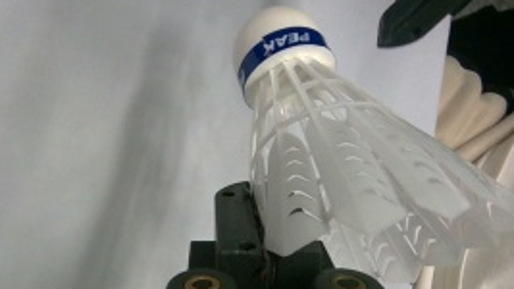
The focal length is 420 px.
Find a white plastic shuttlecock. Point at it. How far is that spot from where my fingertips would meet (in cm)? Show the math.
Where the fingertips would meet: pixel (247, 232), depth ≈ 11.4 cm
White plastic shuttlecock: pixel (360, 183), depth ≈ 8.2 cm
Ahead = object depth − fingertip depth = 8.2 − 11.4 = -3.2 cm
Right of the fingertips ≈ 2.0 cm
Down from the fingertips ≈ -1.1 cm
Straight-line distance = √(ahead² + right² + down²) = √((-3.2)² + 2.0² + (-1.1)²) = 3.9 cm
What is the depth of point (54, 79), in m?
0.169
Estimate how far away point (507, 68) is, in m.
0.357
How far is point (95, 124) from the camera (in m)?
0.171
